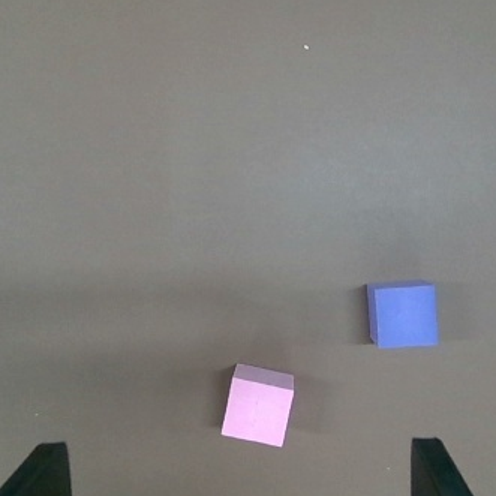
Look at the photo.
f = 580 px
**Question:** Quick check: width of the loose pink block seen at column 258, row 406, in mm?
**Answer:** 65

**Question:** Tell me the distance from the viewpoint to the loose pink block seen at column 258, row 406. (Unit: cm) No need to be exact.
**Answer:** 58

